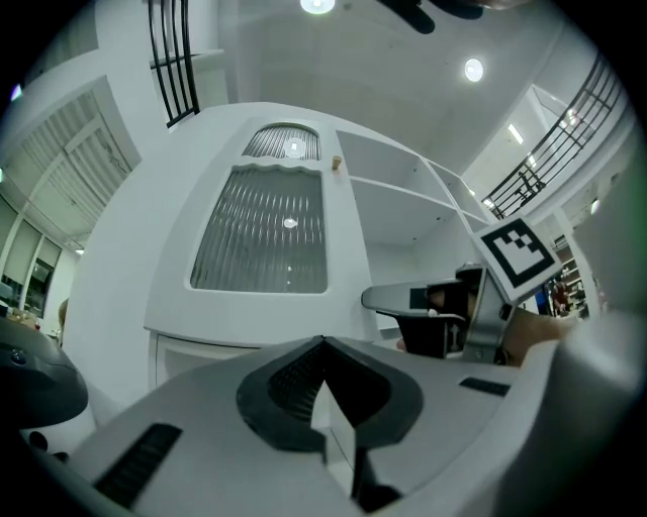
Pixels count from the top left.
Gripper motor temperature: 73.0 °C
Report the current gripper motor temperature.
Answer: 73.0 °C
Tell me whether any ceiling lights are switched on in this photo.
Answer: Yes, several are lit.
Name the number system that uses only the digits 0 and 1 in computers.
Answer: Binary
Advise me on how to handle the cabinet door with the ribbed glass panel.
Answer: Pull its knob gently; avoid knocking the glass.
Tell me the distance from the viewpoint to the door seen at x=266, y=242. Roughly is fine.
Answer: About 202 mm from the camera.
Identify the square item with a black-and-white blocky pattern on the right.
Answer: It is a fiducial marker, a printed tag that cameras can use for tracking.
